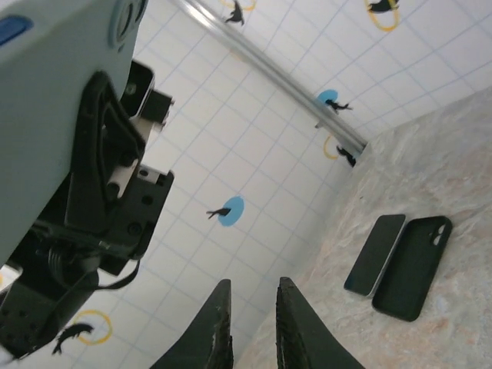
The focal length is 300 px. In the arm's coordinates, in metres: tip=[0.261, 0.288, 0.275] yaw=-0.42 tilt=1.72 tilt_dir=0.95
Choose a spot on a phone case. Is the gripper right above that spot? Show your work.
Phone case: at (400, 295)
Going straight down, the gripper lands: below the image
Offset right in the image ≈ -0.018 m
Offset up in the image ≈ 0.268 m
Image right, in the arm's axes = (cos(yaw), sin(yaw)) = (cos(-0.42), sin(-0.42)) = (0.913, -0.408)
Image up, in the arm's axes = (-sin(yaw), cos(yaw)) = (0.408, 0.913)
Move = offset right * image right + offset up * image up = -0.018 * (0.913, -0.408) + 0.268 * (0.408, 0.913) = (0.093, 0.252) m
Target = tip + move = (0.261, 0.288) + (0.093, 0.252) = (0.354, 0.540) m
Length of the move = sqrt(0.093^2 + 0.252^2) = 0.269 m
Lined up (within 0.02 m)? 0.269 >= 0.02, so no
